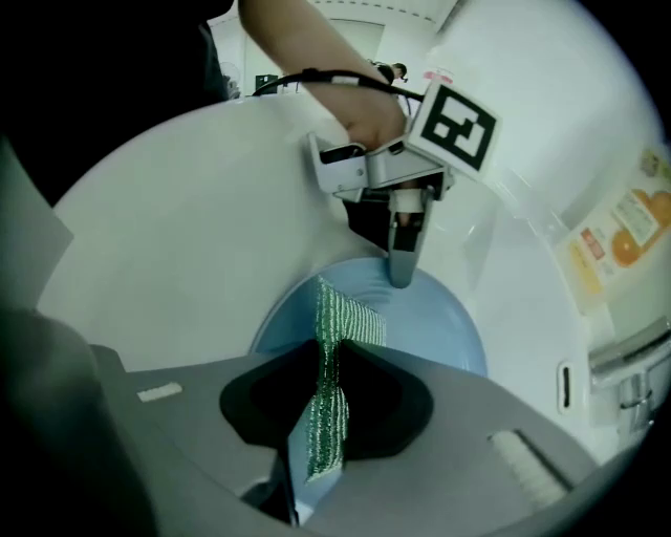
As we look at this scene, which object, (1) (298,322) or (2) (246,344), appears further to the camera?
(1) (298,322)

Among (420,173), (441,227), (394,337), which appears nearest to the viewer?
(420,173)

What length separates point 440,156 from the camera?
82 millimetres

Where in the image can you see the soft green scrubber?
(342,321)

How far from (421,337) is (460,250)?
18.2cm

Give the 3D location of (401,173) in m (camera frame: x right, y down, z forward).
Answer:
(0.046, -0.065, 0.097)

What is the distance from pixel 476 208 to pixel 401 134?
0.733ft

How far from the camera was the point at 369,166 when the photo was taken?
0.346 feet

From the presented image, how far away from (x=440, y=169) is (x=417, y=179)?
1.02 inches

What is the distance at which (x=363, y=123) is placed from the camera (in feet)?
0.366

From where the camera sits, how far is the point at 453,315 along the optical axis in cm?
16.4

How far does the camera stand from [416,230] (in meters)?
0.124

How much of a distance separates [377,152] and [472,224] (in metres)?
0.249

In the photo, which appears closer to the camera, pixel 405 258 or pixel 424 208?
pixel 424 208

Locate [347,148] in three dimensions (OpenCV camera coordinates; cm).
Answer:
(1.1, -10.6, 12.3)

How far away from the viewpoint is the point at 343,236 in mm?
197

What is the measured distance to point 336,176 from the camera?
0.130 metres

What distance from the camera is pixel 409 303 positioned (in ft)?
0.571
